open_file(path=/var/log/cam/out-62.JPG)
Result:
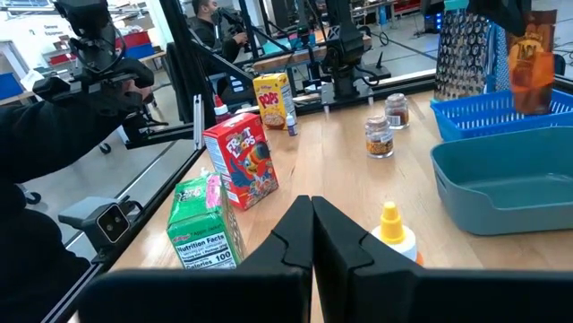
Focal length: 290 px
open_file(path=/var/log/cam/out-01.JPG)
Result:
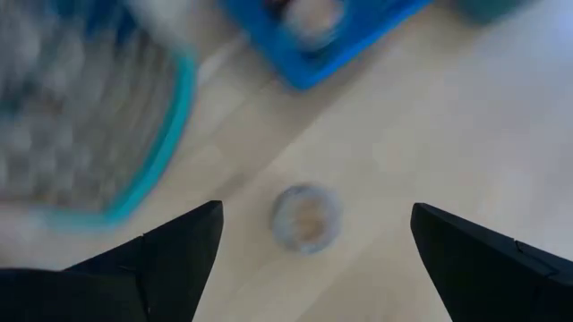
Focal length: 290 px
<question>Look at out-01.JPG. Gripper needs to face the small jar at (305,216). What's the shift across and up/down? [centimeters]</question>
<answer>left: 0.1, down: 3.0</answer>
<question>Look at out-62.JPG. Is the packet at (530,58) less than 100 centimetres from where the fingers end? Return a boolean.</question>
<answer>True</answer>
